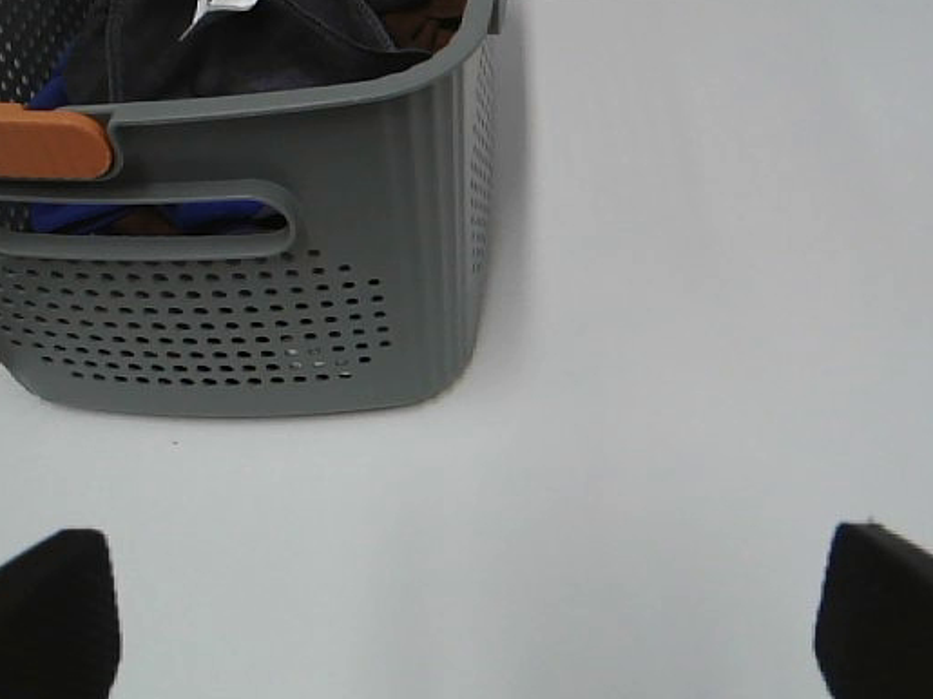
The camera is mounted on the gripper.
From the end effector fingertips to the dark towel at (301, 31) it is 37.2cm.
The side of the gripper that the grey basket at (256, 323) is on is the left.
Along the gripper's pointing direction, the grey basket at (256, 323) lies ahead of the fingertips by 25.1cm.
